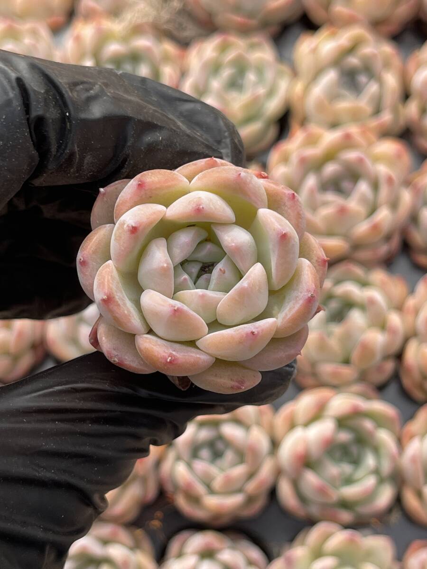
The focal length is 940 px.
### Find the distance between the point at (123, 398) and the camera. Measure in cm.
22.5 centimeters

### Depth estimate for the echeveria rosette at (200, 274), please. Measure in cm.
20.0 centimeters

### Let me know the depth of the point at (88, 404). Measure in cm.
22.1 centimeters

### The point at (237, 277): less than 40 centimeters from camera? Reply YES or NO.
YES

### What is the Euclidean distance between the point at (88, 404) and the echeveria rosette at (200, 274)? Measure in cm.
4.5 centimeters

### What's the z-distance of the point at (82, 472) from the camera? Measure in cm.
22.1 centimeters

